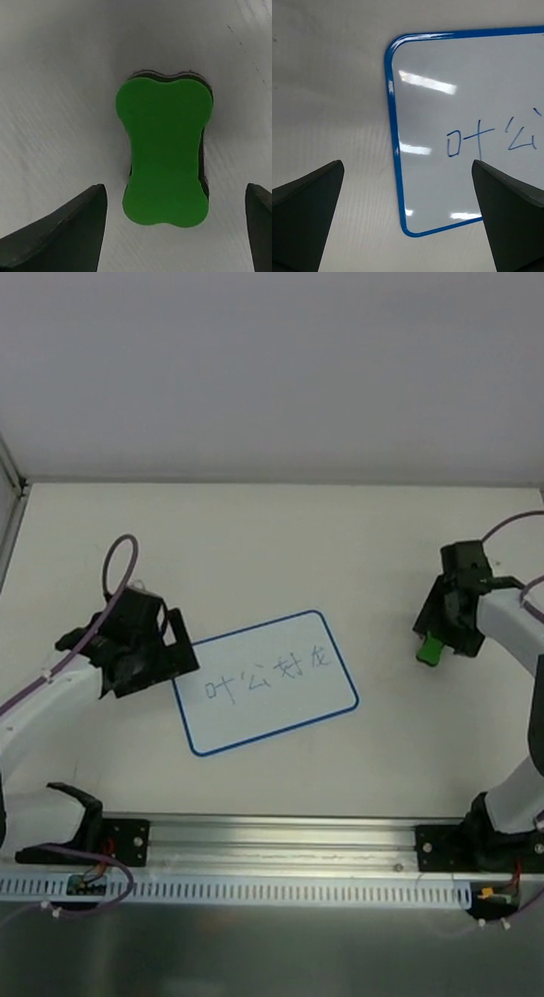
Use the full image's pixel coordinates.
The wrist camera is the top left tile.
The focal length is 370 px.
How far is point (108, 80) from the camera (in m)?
0.166
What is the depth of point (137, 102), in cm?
15.4
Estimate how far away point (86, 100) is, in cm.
17.1
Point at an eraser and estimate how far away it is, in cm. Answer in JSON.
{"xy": [162, 152], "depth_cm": 16.4}
